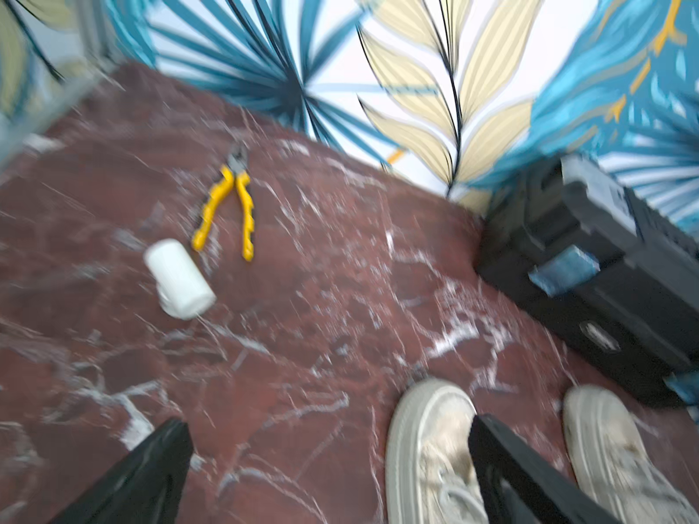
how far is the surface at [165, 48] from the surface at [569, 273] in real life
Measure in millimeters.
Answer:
Roughly 687 millimeters
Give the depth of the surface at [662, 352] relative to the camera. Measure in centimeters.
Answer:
Roughly 45.6 centimeters
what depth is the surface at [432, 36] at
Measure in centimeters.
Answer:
Roughly 43.8 centimeters
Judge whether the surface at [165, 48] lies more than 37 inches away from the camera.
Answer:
No
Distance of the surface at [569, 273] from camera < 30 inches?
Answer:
Yes
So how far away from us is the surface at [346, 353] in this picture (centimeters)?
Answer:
Roughly 34.7 centimeters
